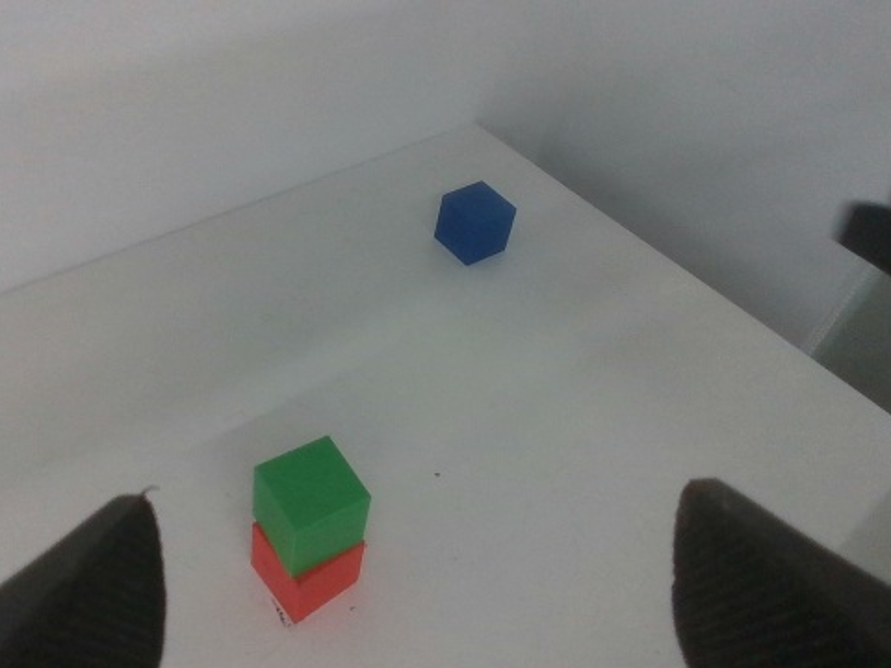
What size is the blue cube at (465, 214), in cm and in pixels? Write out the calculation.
Real span ≈ 7.8 cm
Endpoints: (444, 195), (504, 248)
Span in pixels = √((504 − 444)² + (248 − 195)²) = 80 px
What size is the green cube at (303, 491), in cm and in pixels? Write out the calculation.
Real span ≈ 6.9 cm
Endpoints: (283, 455), (339, 553)
Span in pixels = √((339 − 283)² + (553 − 455)²) = 113 px
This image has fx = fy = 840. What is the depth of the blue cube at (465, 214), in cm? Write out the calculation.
Depth = focal length × real span / span in pixels = 840 × 7.8 / 80 = 81.9 cm
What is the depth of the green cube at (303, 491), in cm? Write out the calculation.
Depth = focal length × real span / span in pixels = 840 × 6.9 / 113 = 51.3 cm
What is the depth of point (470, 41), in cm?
91.7
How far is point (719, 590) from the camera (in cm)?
10.4
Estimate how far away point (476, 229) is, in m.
0.756
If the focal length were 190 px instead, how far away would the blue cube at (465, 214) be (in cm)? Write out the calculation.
Depth = focal length × real span / span in pixels = 190 × 7.8 / 80 = 18.5 cm
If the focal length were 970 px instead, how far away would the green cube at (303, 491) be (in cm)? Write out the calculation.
Depth = focal length × real span / span in pixels = 970 × 6.9 / 113 = 59.2 cm
